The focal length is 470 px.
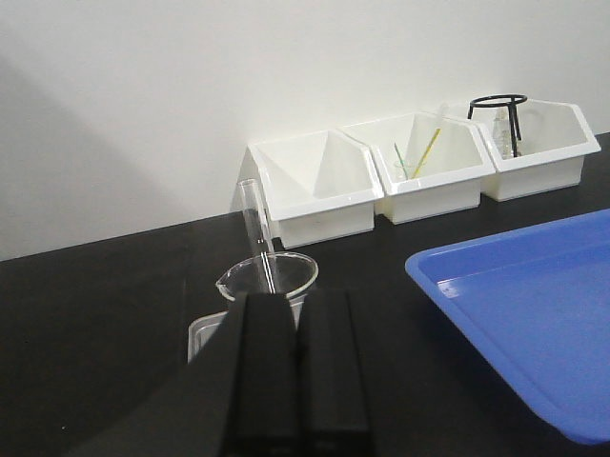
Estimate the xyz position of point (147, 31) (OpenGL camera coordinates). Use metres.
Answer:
(-0.227, 0.272, -0.726)

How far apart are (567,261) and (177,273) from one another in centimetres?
46.1

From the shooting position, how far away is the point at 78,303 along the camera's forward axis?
23.33 inches

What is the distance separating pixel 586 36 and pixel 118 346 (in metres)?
0.92

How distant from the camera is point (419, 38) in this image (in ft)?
2.64

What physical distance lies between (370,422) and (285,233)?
561 mm

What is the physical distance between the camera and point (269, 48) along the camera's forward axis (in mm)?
764

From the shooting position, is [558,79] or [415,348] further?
[558,79]

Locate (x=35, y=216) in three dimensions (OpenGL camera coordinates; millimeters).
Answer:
(-426, -13, -777)

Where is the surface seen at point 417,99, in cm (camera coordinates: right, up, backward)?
(21.8, 19.4, -83.7)

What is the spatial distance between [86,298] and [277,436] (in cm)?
60.0

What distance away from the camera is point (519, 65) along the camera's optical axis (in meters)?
0.85

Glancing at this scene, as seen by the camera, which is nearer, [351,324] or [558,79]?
[351,324]

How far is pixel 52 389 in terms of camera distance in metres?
0.44

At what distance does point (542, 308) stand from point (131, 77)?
646mm

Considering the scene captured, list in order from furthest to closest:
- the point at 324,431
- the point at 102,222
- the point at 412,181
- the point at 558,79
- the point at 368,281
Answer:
the point at 558,79, the point at 102,222, the point at 412,181, the point at 368,281, the point at 324,431

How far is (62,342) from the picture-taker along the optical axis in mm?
513

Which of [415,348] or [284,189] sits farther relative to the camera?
[284,189]

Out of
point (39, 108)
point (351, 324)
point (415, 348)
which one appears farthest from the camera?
point (39, 108)

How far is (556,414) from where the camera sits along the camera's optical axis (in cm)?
28.2

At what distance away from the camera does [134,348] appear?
480 millimetres

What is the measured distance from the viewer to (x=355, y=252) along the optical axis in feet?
1.97

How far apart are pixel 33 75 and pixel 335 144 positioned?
475mm
